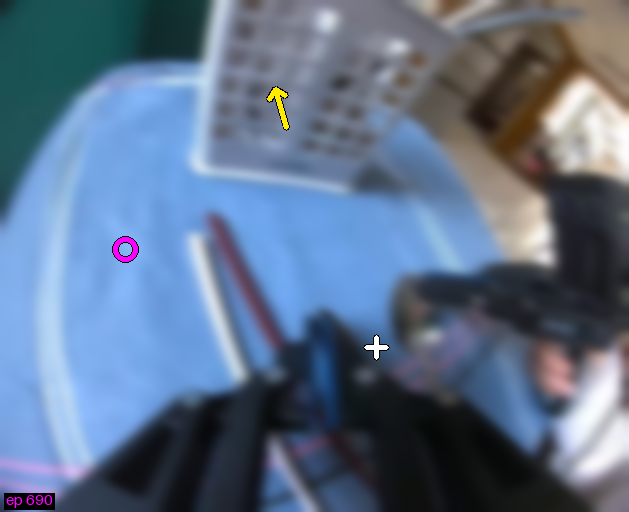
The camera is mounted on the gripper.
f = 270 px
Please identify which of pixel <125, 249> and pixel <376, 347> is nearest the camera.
Pixel <125, 249>

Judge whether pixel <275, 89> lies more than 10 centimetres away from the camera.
Yes

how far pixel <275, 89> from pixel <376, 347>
16.9 centimetres

